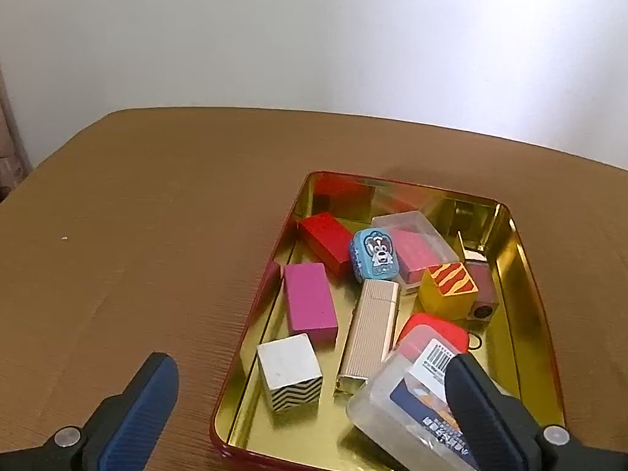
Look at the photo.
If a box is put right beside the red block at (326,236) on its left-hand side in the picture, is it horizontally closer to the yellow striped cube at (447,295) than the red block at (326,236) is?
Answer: no
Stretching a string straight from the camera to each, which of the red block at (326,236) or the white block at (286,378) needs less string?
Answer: the white block
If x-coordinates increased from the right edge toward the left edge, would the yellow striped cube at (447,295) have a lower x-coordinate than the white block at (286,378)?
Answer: yes
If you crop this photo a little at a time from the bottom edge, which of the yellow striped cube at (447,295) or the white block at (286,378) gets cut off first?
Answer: the white block
